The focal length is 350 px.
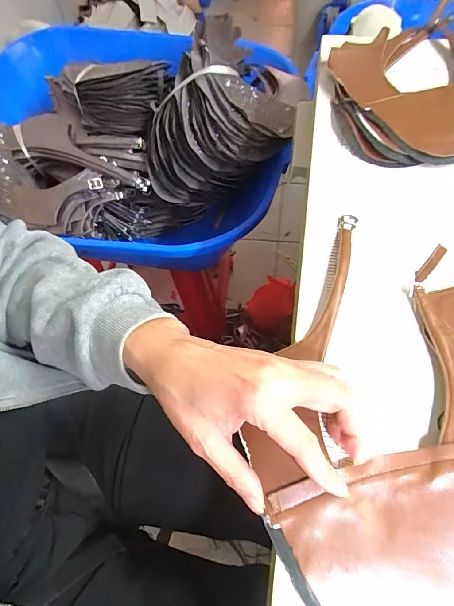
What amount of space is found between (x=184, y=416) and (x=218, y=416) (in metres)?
0.021

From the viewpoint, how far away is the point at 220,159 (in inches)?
21.52

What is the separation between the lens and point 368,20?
0.562m

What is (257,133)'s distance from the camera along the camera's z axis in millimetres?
518

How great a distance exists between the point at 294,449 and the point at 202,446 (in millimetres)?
54

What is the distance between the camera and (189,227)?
28.03 inches

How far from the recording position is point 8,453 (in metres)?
0.263

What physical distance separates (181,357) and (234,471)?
2.98 inches

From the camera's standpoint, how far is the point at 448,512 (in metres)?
0.181

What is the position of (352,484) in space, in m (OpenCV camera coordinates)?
(0.077, 0.112, 0.198)

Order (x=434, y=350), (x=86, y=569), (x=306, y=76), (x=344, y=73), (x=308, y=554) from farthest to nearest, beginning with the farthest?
(x=306, y=76) > (x=344, y=73) > (x=86, y=569) > (x=434, y=350) > (x=308, y=554)

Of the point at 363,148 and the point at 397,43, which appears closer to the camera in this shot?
the point at 363,148

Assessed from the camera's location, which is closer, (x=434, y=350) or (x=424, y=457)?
(x=424, y=457)

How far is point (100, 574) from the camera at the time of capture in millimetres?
288

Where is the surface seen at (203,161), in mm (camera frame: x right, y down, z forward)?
(-36, -208, 555)

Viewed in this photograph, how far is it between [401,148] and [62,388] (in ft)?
1.248

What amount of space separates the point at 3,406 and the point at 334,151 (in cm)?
37.1

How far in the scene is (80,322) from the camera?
23.8 centimetres

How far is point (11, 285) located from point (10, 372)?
0.070 m

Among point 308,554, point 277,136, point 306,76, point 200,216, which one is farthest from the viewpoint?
point 200,216

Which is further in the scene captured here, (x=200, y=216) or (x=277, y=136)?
(x=200, y=216)

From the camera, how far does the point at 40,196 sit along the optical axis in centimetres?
55.8

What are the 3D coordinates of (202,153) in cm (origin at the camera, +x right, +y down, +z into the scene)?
(-3.7, -21.7, 54.7)
